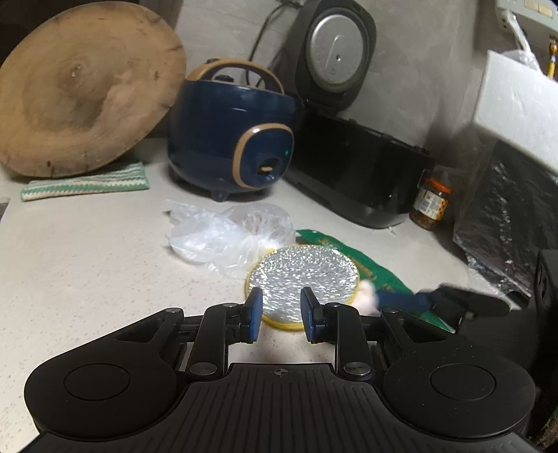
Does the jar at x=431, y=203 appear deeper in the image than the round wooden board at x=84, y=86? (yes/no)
yes
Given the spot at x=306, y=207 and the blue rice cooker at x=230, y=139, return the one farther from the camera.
spot at x=306, y=207
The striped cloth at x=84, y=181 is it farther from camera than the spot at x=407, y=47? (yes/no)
no
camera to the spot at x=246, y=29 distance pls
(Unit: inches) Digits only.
17.2
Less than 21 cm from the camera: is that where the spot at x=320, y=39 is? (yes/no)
no
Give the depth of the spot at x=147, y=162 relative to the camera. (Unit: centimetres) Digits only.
45.8
